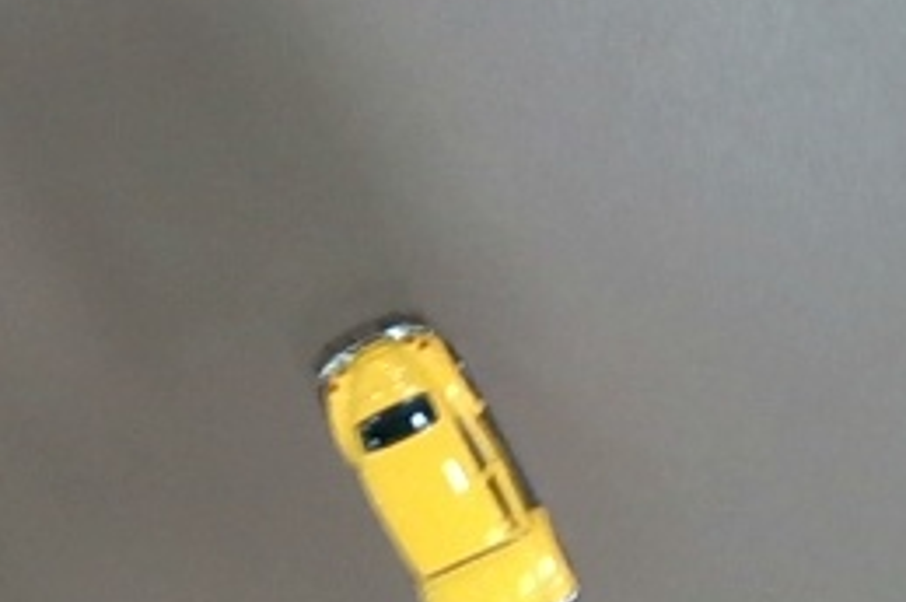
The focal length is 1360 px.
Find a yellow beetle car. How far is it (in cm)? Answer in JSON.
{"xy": [407, 421], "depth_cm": 41.5}
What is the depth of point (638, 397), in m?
0.433
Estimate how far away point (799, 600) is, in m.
0.440
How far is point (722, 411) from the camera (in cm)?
43.0
